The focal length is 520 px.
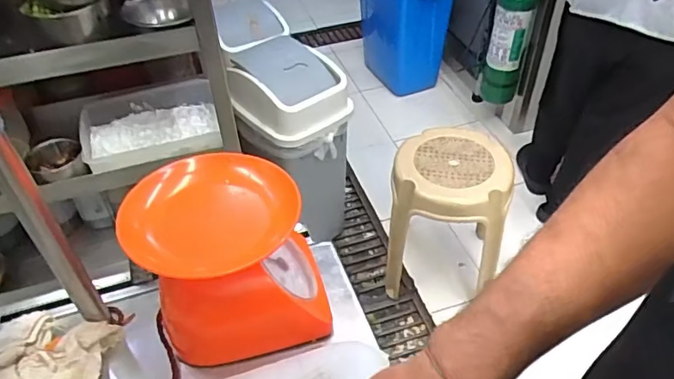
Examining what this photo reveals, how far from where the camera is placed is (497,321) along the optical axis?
1.135 feet

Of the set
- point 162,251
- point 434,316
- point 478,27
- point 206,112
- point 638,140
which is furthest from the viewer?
point 478,27

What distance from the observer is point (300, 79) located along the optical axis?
140.3cm

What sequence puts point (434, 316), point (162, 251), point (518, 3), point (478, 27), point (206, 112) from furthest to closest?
1. point (478, 27)
2. point (518, 3)
3. point (434, 316)
4. point (206, 112)
5. point (162, 251)

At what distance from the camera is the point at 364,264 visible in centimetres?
172.8

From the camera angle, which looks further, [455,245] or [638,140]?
[455,245]

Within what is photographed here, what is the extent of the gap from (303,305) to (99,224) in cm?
121.7

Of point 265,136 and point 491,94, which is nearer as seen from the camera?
point 265,136

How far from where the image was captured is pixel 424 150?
4.742ft

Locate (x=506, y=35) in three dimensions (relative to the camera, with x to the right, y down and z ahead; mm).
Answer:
(600, -542, 1850)

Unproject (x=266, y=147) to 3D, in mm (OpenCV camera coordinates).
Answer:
(-193, -115, 1442)

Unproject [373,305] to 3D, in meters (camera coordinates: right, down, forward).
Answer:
(0.111, 0.353, 1.598)

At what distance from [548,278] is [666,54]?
3.807 feet

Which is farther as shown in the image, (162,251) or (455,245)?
(455,245)

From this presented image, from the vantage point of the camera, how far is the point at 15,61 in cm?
99.5

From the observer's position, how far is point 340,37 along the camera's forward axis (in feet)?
8.988

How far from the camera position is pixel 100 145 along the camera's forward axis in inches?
50.70

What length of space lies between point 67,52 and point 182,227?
75.5 centimetres

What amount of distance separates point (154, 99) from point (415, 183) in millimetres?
720

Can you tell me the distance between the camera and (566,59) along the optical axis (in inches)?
57.78

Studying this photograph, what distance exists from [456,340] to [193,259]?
0.229 meters

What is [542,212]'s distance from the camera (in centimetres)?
183.4

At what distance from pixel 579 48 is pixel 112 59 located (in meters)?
1.170
